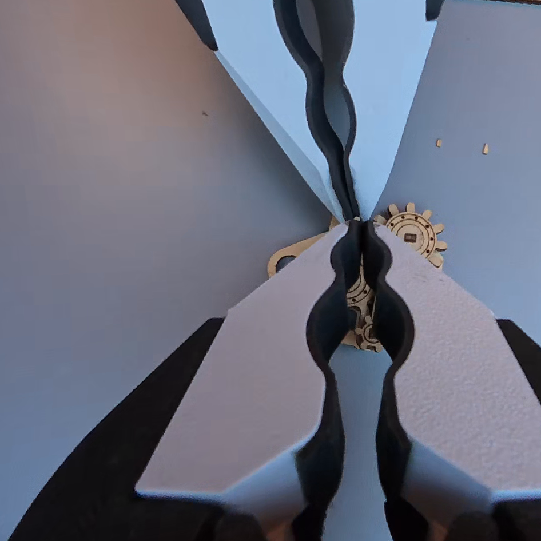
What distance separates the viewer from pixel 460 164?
0.173m

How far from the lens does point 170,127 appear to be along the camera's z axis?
7.13 inches

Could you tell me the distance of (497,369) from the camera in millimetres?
77

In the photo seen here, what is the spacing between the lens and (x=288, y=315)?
3.88 inches

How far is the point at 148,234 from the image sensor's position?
176 millimetres

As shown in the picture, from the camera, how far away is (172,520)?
65 millimetres

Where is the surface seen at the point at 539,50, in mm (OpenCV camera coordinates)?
(114, -94, 177)

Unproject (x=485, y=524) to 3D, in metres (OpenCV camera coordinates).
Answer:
(0.028, 0.033, 0.055)

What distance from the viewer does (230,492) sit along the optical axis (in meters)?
0.066

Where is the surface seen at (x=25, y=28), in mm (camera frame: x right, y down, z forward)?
(-84, -87, 189)

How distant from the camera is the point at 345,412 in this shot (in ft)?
0.534

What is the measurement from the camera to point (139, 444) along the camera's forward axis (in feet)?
0.251
